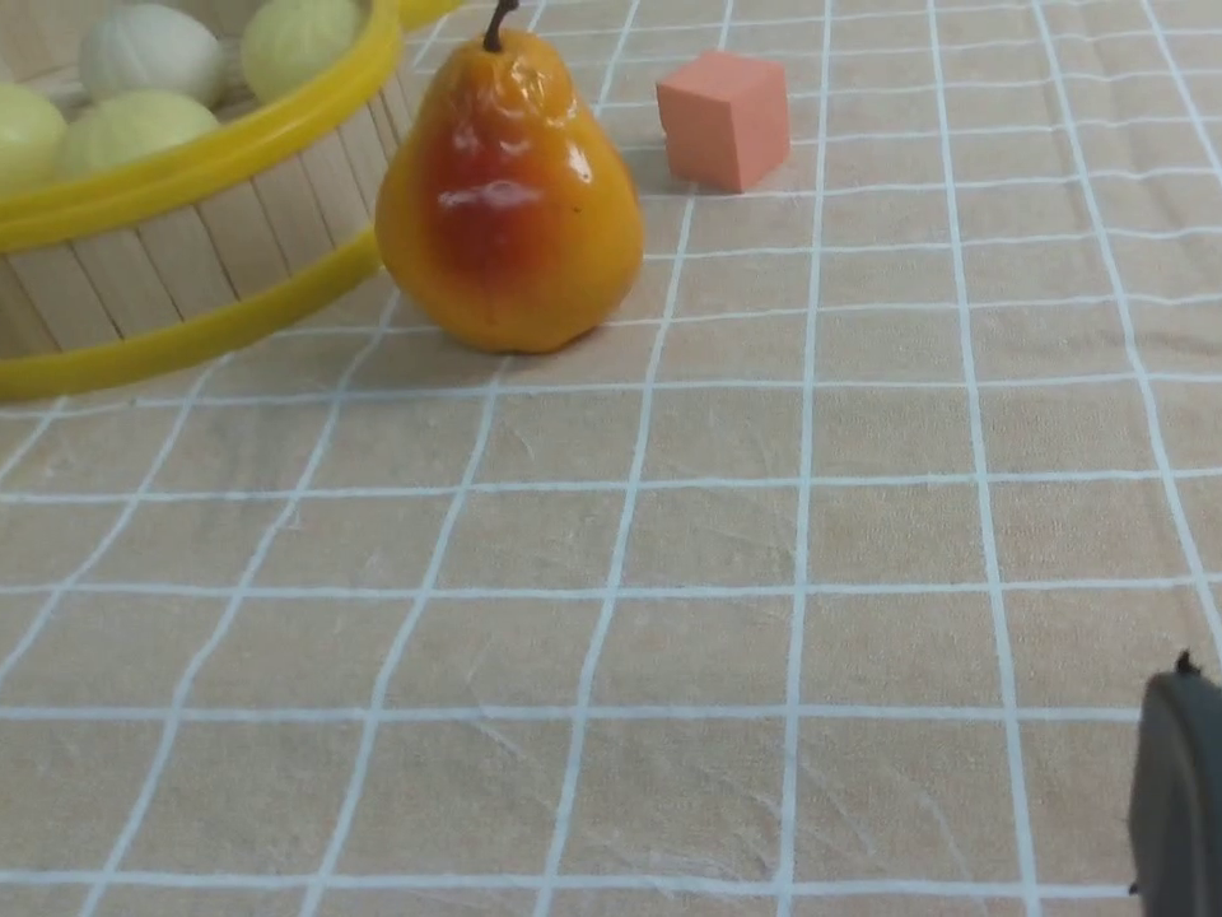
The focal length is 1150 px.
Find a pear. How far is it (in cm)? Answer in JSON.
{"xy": [507, 205], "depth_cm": 32.2}
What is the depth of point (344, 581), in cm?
30.1
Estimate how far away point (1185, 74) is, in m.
0.416
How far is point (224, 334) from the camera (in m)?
0.382
